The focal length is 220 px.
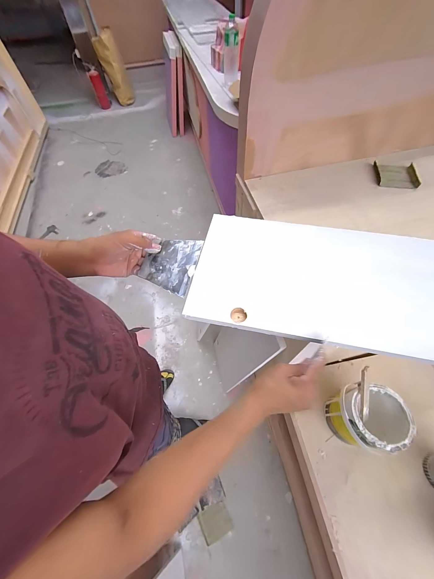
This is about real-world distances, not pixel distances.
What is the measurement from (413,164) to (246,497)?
1.499 meters

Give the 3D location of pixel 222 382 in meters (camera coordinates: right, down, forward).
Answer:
(0.034, 0.547, 1.326)

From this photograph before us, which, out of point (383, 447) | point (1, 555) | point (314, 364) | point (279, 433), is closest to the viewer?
point (1, 555)

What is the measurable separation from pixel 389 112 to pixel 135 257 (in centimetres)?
81.4

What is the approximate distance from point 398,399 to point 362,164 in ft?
2.406

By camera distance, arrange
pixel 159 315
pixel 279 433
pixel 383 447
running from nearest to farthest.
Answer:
pixel 383 447, pixel 279 433, pixel 159 315

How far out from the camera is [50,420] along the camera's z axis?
0.649 feet

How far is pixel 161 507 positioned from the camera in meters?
0.283

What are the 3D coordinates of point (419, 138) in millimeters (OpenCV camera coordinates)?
(658, -491, 730)

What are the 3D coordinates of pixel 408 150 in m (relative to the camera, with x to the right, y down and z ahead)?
(0.652, -0.474, 0.765)

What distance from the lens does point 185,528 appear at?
1.021 meters

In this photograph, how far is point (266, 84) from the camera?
0.530 metres

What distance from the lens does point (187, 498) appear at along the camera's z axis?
0.289 metres

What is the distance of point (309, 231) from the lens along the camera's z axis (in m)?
0.573

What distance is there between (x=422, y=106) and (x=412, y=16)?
0.213m

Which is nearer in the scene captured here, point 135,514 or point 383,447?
point 135,514

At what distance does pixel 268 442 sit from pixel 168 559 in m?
0.615

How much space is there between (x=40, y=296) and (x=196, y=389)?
4.014ft

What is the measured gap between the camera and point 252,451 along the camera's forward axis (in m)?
1.170

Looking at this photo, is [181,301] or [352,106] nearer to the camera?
[352,106]

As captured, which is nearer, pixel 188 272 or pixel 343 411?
pixel 188 272

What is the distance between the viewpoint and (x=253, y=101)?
1.827 ft

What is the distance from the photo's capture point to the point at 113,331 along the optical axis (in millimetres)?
345
